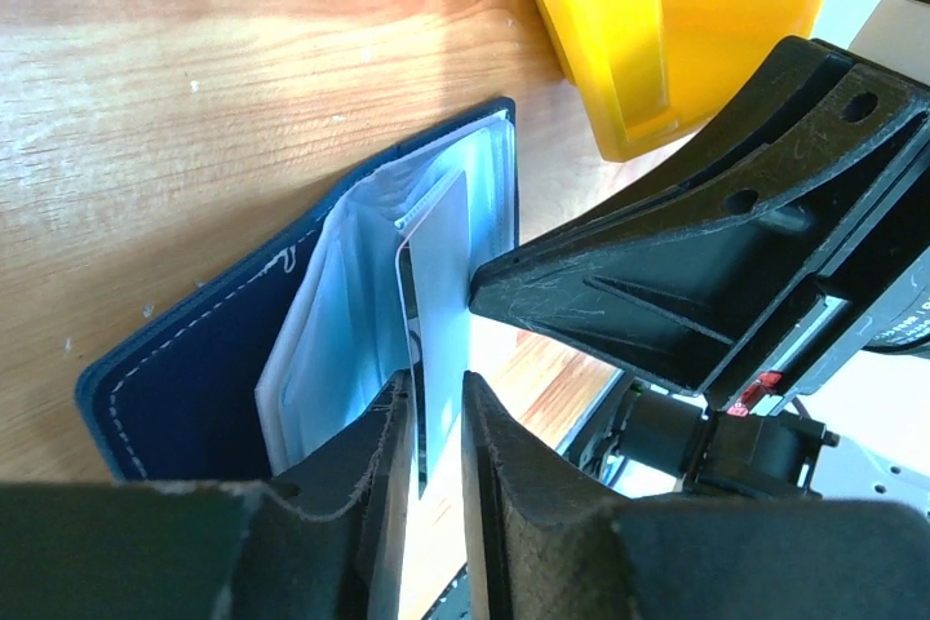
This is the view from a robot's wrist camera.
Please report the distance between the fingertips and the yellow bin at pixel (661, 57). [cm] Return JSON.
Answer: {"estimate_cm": 12.2}
